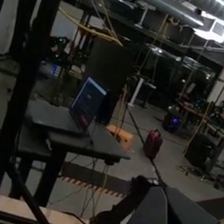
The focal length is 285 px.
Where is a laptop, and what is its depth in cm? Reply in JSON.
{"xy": [88, 102], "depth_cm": 156.2}
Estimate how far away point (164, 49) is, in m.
5.945
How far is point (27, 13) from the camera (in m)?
5.665
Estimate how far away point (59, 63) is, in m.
5.004
